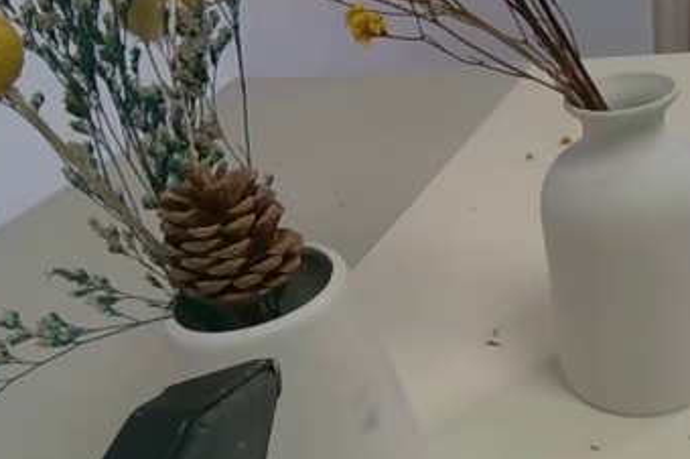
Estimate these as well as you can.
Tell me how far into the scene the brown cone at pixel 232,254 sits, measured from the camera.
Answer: 21.1 centimeters
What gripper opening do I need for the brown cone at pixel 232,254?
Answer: 3.3 centimeters
